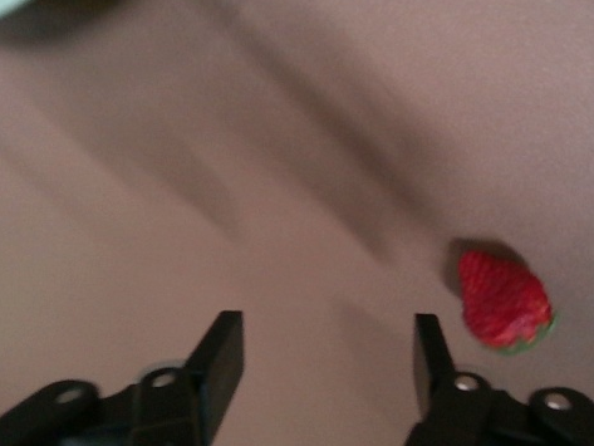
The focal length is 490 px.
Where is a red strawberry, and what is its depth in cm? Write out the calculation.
Location: (506, 303)
Opposite edges: (502, 259), (512, 352)
Size in pixels = sqrt((512 - 502)^2 + (352 - 259)^2) = 94 px
Real size: about 3.2 cm
Depth = focal length * real size / size in pixels = 490 * 3.2 / 94 = 16.7 cm
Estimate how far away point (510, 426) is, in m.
0.105
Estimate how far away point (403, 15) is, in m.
0.165
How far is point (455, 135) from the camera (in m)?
0.175
